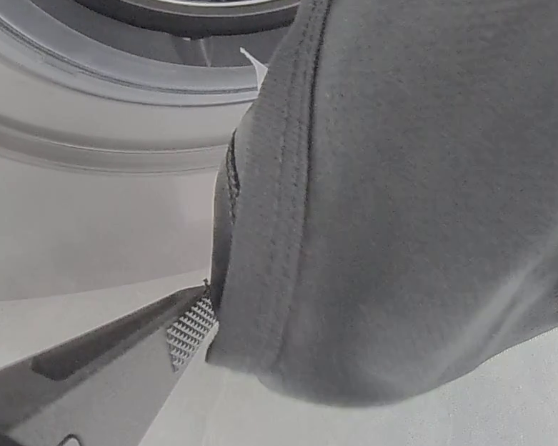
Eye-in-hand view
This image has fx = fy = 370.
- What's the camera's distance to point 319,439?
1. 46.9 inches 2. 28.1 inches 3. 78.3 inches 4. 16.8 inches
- 4. 16.8 inches
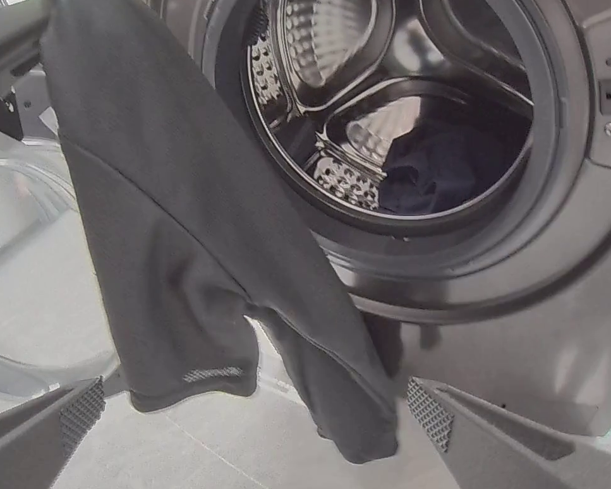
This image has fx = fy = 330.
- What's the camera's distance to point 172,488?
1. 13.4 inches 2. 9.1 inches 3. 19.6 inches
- 3. 19.6 inches
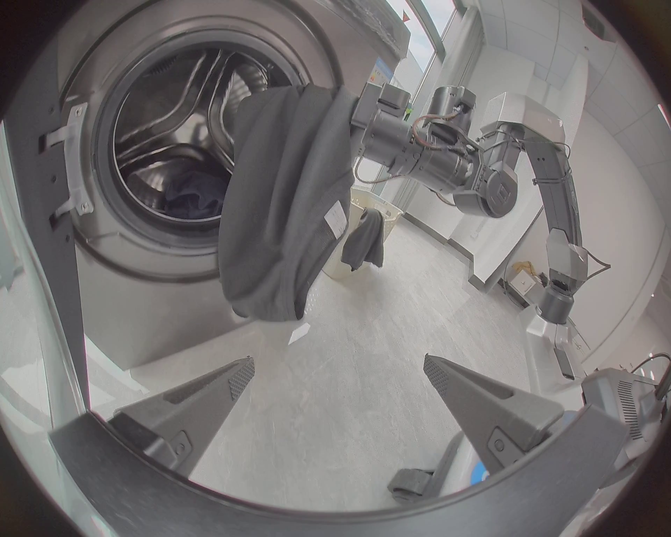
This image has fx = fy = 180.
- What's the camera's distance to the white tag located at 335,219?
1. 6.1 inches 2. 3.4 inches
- 1. 6.1 inches
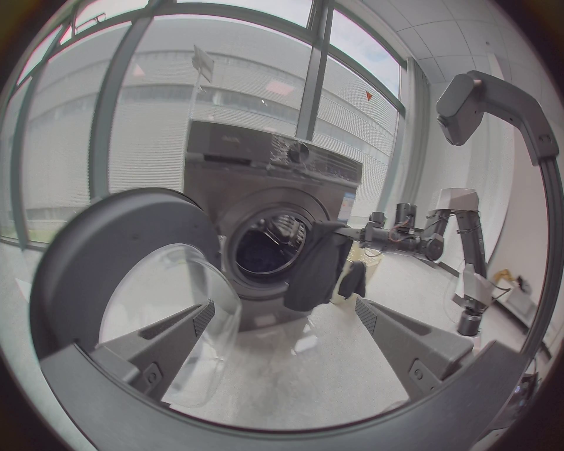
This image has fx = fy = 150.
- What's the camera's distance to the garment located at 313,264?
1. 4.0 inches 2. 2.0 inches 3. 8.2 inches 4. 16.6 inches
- 4. 16.6 inches
